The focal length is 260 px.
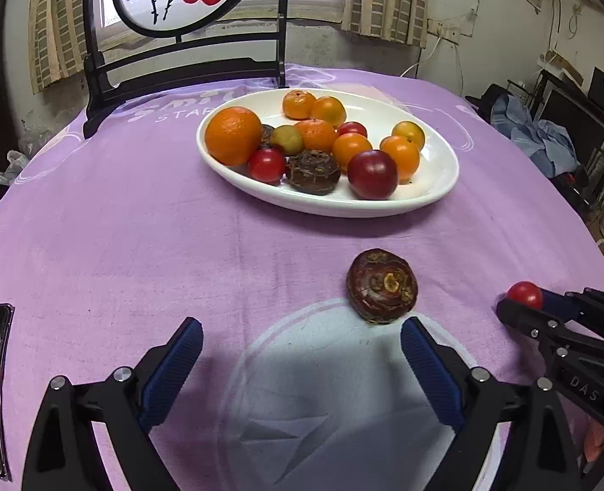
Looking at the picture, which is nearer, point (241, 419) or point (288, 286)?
point (241, 419)

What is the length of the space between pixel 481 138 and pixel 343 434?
44.5 centimetres

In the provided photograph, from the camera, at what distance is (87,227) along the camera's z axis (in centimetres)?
16.7

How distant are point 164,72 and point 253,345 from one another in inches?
17.96

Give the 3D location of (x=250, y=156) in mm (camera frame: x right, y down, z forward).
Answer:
(-38, -66, 183)

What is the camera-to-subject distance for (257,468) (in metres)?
0.085

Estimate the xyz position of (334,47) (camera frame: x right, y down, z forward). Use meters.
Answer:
(0.130, -0.792, 0.816)

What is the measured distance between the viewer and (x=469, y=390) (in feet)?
0.205

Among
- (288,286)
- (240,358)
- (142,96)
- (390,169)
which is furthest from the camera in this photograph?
(142,96)

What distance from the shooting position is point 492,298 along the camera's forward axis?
0.499 ft

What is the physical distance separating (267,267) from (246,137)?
0.299 ft

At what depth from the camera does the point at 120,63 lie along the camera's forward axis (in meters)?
0.279

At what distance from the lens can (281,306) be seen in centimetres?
14.3

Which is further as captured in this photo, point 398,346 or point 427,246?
point 427,246

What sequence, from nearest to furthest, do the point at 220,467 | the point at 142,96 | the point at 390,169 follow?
the point at 220,467 → the point at 390,169 → the point at 142,96

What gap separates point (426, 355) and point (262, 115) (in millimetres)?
296

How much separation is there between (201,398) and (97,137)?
398 mm

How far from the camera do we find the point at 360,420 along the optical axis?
10.4 cm

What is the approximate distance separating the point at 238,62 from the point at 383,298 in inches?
16.75

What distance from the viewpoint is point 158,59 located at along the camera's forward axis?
711mm

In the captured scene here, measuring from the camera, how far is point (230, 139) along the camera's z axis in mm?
164

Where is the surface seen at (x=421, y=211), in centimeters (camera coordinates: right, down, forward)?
(10.2, -2.9, 20.5)

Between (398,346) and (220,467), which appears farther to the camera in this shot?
(398,346)
